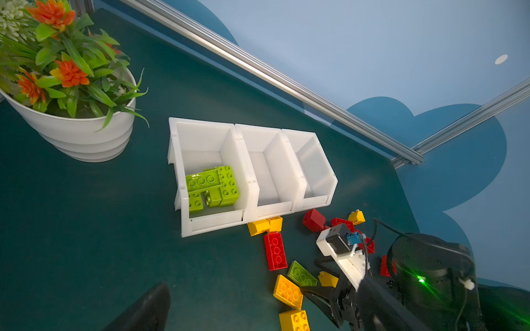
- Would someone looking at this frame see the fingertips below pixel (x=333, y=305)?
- No.
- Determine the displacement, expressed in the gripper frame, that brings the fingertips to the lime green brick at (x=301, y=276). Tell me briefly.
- Go 0.083 metres right, 0.234 metres down and 0.188 metres forward.
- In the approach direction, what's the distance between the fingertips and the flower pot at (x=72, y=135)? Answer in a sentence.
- The gripper's remaining advance to be level with the flower pot is 0.165 metres.
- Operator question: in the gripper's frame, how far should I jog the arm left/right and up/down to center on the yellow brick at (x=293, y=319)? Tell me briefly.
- The gripper should go 0.057 metres right and 0.237 metres down.
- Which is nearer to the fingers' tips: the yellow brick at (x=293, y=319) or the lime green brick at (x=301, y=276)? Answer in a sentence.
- Of the yellow brick at (x=293, y=319) and the lime green brick at (x=301, y=276), the manipulator's fingertips sit nearer to the yellow brick.
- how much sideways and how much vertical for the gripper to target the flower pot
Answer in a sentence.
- To point right at the flower pot, I need to shift 0.224 metres left and 0.035 metres up.
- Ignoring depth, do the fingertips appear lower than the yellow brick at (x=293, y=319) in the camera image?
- No.
